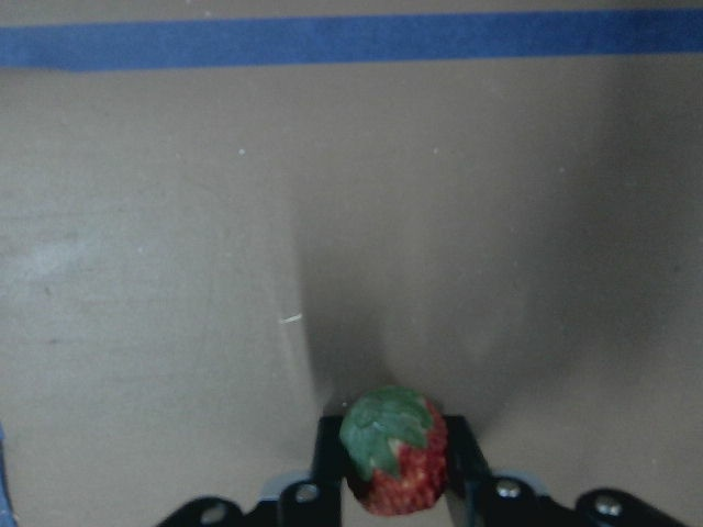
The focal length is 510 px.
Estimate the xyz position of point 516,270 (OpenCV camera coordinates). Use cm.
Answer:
(4.6, 0.2, 14.2)

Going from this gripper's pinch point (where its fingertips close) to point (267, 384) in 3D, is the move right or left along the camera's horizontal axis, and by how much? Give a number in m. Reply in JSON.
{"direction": "left", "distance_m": 0.037}

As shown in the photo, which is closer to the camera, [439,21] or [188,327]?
[439,21]

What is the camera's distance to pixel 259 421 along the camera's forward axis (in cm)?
15.2

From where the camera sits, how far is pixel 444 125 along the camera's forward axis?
12.7 centimetres

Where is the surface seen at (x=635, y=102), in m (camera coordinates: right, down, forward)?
(0.072, -0.041, 0.129)

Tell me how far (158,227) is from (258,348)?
0.140 feet

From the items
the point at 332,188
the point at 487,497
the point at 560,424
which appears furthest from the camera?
the point at 560,424

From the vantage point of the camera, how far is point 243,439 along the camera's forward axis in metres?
0.154

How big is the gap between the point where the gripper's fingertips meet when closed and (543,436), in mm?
49

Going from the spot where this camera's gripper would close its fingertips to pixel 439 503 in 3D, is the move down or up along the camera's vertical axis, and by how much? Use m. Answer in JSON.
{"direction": "down", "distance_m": 0.022}

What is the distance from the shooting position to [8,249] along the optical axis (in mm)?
129

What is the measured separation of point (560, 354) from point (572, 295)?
0.062 ft

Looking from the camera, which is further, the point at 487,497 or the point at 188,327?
the point at 188,327

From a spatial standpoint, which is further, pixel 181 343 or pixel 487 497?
pixel 181 343

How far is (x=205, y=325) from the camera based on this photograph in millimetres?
140

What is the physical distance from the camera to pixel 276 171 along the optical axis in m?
0.128

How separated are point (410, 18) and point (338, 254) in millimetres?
60

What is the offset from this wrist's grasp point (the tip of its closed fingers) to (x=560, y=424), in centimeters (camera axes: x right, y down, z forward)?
(5.4, -0.7, 0.1)

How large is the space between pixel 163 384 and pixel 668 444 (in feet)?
0.532

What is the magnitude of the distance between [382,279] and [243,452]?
0.069 meters

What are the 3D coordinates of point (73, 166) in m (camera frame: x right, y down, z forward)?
(-0.068, -0.024, 0.123)

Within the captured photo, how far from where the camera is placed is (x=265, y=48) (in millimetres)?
118

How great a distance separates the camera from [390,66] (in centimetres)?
12.1

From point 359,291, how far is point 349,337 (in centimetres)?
1.4

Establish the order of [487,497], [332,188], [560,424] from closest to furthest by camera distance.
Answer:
[487,497]
[332,188]
[560,424]

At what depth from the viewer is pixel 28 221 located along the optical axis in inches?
5.00
